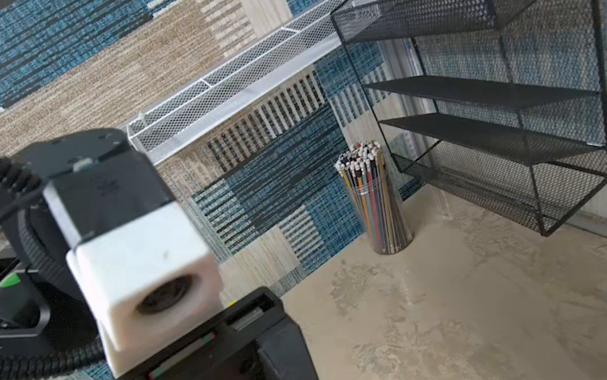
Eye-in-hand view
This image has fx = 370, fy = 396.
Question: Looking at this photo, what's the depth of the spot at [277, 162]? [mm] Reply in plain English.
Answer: Roughly 758mm.

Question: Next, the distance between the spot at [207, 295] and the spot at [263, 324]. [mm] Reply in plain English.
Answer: I'd say 55mm.

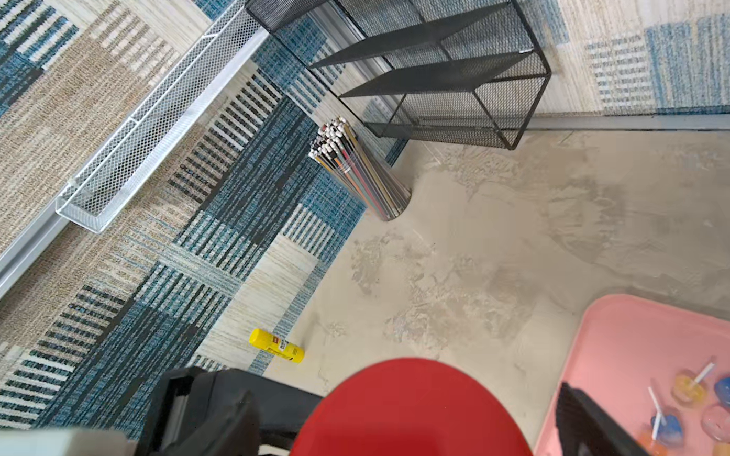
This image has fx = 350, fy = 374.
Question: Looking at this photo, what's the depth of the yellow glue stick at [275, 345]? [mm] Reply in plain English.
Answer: Roughly 623mm.

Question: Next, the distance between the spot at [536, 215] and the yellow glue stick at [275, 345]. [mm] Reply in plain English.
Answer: I'd say 459mm.

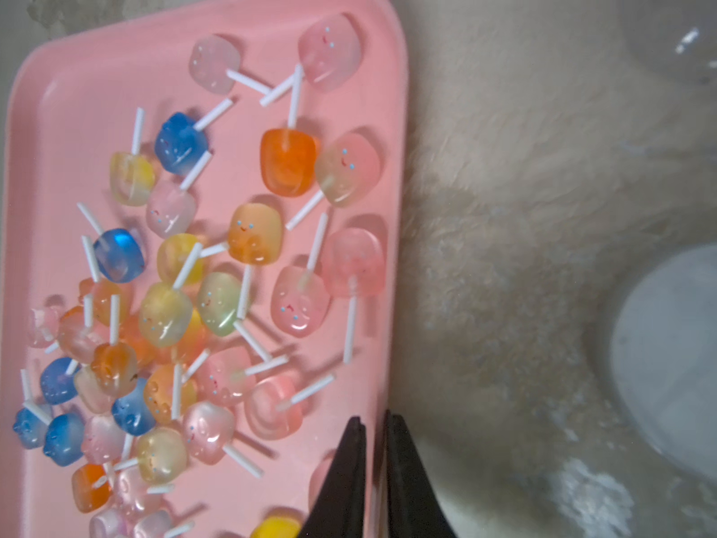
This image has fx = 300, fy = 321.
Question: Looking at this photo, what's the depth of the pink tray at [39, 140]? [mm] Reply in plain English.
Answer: Roughly 183mm.

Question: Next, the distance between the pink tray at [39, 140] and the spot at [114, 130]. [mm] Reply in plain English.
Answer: I'd say 65mm.

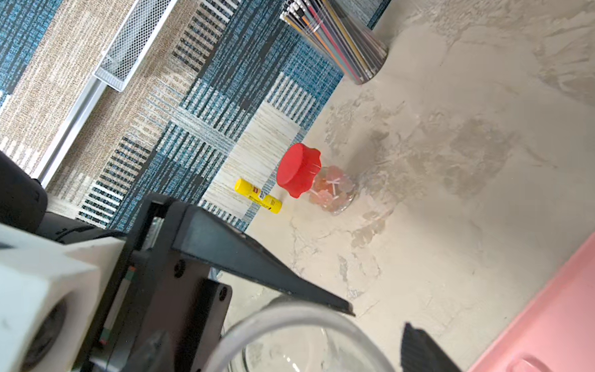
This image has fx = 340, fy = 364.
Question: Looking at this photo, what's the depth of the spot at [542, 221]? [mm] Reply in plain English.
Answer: Roughly 291mm.

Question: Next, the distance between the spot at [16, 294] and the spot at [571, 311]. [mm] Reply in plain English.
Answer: I'd say 314mm.

